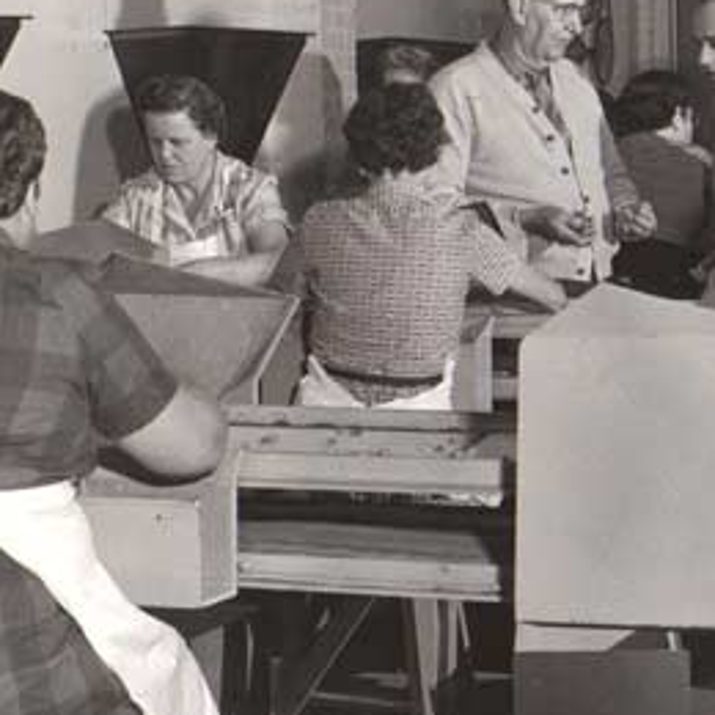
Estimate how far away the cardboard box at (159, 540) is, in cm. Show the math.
Edges: (230, 450), (229, 600)
True size ≈ 19.2 cm
Size in pixels = √((230 - 229)² + (600 - 450)²) = 150 px
Focal length ≈ 2130 px
Depth = focal length × true size / size in pixels = 2130 × 19.2 / 150 = 272.6 cm
